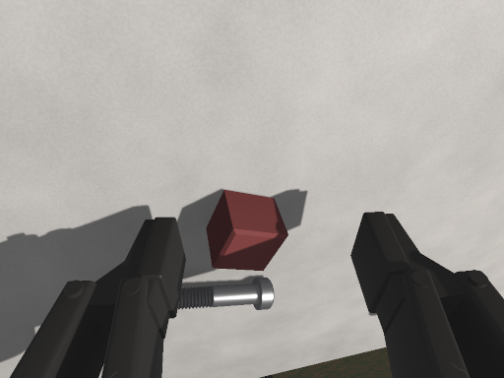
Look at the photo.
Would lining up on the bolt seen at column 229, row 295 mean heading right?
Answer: no
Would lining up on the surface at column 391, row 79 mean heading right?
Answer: yes
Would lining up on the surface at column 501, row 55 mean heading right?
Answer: yes
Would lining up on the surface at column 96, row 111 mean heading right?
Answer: no
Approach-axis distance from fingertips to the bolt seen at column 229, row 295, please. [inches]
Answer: 0.3 inches
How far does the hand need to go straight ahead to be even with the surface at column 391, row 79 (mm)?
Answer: 25 millimetres
